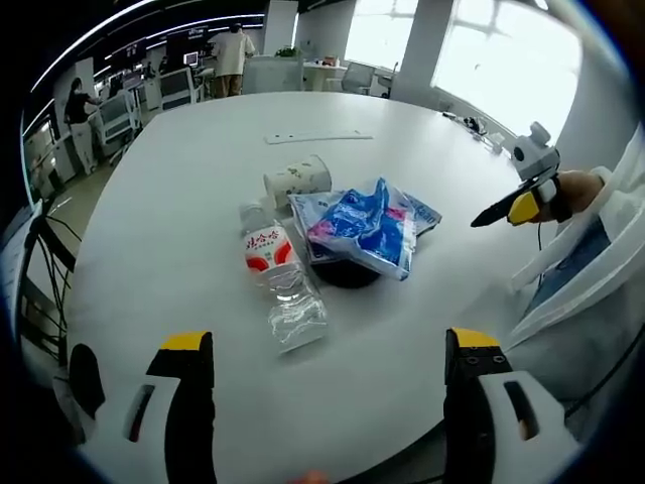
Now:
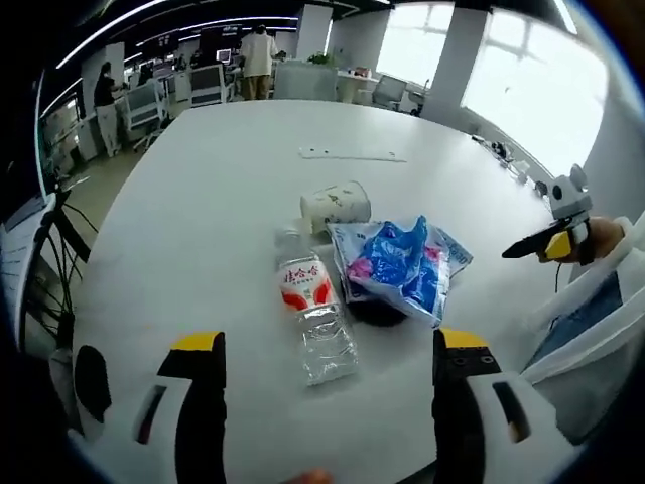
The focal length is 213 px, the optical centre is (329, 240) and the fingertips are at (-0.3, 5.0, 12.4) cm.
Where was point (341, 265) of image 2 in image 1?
[301, 229]
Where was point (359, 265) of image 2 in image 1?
[319, 227]
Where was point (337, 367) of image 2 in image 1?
[307, 330]
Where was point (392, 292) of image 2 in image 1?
[352, 247]
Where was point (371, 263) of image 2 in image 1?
[331, 224]
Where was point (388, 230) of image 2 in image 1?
[350, 196]
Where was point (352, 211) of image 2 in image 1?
[312, 182]
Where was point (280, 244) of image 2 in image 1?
[244, 219]
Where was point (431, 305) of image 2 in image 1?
[397, 258]
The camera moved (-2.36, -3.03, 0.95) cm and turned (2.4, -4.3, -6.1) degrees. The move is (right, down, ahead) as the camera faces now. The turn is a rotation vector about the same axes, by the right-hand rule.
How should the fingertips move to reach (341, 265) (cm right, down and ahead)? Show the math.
Match in image 1: (301, 229)
Lens distortion: small
Without the rotation = (301, 229) rotated by (-2.4, 4.3, 6.1) degrees = (318, 236)
Disparity in y = 236 - 265 = -29 px
Pixels from centre = 236 - 240 = -4 px
Depth = (focal length * move down - pixels from centre * move ahead) / disparity = (213 * (-3.03) - (-4) * 0.95) / (-29) = (-645.39 - (-3.8)) / (-29) = -641.59 / (-29) = 22.1 cm
Right of the camera = (x - centre x) * depth / focal length = (341 - 329) * 22.1 / 213 = 1.2 cm
Down from the camera = (y - centre y) * depth / focal length = (265 - 240) * 22.1 / 213 = 2.6 cm
Offset = (right, down, depth) - fingertips = (1.2, 2.6, 22.1) - (-0.3, 5.0, 12.4) = (1.5, -2.4, 9.7) cm
Is that point where the fingertips would close? no
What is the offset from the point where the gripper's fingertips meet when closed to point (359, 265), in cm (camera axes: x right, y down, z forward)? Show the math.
Match in image 1: (319, 227)
Lens distortion: small
Without the rotation = (319, 227) rotated by (-2.4, 4.3, 6.1) degrees = (336, 236)
Disparity in y = 236 - 265 = -29 px
Pixels from centre = 236 - 240 = -4 px
Depth = (focal length * move down - pixels from centre * move ahead) / disparity = (213 * (-3.03) - (-4) * 0.95) / (-29) = (-645.39 - (-3.8)) / (-29) = -641.59 / (-29) = 22.1 cm
Right of the camera = (x - centre x) * depth / focal length = (359 - 329) * 22.1 / 213 = 3.1 cm
Down from the camera = (y - centre y) * depth / focal length = (265 - 240) * 22.1 / 213 = 2.6 cm
Offset = (right, down, depth) - fingertips = (3.1, 2.6, 22.1) - (-0.3, 5.0, 12.4) = (3.4, -2.4, 9.7) cm
Is that point where the fingertips would close? no
